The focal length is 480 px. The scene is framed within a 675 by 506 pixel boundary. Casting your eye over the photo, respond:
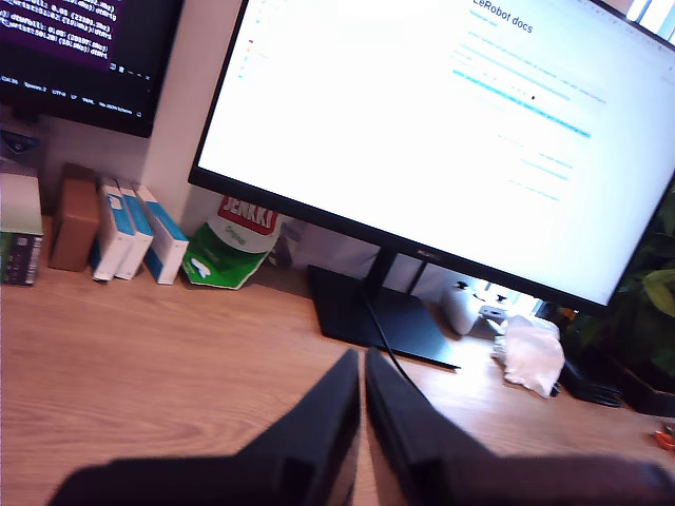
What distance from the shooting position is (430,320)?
2.216ft

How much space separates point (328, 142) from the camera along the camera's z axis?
0.486 meters

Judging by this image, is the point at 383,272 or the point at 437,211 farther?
the point at 383,272

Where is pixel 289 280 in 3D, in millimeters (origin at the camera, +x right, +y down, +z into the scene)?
(-79, 24, 623)

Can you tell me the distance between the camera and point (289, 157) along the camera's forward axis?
48.1cm

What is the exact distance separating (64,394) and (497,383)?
1.557 ft

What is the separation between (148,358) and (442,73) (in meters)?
0.386

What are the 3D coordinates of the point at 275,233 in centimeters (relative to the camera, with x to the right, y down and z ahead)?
(-8.6, -3.4, 55.6)

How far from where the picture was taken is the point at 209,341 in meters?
0.427

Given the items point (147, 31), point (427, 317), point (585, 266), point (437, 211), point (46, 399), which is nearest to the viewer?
point (46, 399)

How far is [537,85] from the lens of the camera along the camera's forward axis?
517 millimetres

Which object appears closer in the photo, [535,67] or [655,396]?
[535,67]

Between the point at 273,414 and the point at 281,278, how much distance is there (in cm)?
26.2

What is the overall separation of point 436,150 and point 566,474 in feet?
1.600

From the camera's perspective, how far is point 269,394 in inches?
15.50

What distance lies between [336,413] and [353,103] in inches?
16.92

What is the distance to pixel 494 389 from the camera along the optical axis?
58.2 cm

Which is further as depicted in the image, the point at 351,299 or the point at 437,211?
the point at 351,299

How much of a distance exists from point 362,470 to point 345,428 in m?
0.287

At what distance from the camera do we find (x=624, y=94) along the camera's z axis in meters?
0.544

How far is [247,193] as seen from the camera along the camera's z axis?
0.480 meters

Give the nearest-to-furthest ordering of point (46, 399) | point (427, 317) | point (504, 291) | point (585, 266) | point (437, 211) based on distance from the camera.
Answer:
point (46, 399), point (437, 211), point (585, 266), point (427, 317), point (504, 291)

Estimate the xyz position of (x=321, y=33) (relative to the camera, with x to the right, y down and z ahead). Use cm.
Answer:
(-2.7, -21.8, 45.3)
